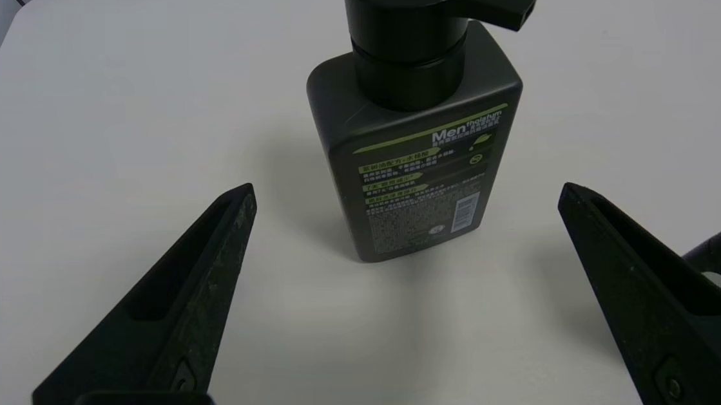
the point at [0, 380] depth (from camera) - 20cm.
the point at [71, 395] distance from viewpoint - 6cm.
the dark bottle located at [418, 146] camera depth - 13cm.
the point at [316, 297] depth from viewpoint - 20cm.
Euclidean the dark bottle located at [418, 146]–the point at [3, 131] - 31cm.
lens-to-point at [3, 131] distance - 29cm.
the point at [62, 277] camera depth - 23cm.
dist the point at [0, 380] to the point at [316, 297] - 16cm.
